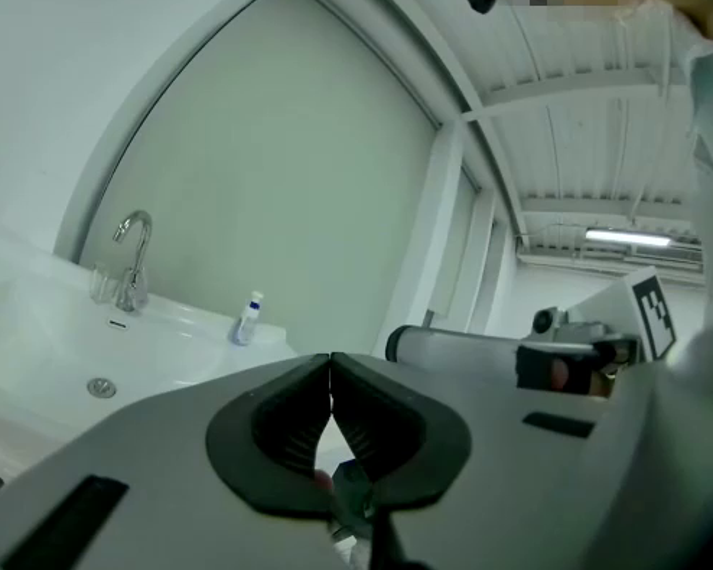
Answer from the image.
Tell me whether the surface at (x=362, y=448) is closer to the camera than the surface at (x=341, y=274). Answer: yes
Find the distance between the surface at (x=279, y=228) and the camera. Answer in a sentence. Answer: Seen from the camera, the surface at (x=279, y=228) lies at a depth of 34.0 inches.
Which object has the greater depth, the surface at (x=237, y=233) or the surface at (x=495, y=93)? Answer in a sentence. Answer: Comparing how far the surface at (x=237, y=233) and the surface at (x=495, y=93) are from the camera, the farther is the surface at (x=495, y=93).
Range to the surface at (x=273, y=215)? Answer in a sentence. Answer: The distance from the camera to the surface at (x=273, y=215) is 32.9 inches.
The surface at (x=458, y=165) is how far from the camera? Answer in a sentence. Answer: From the lens, the surface at (x=458, y=165) is about 62.0 inches away.
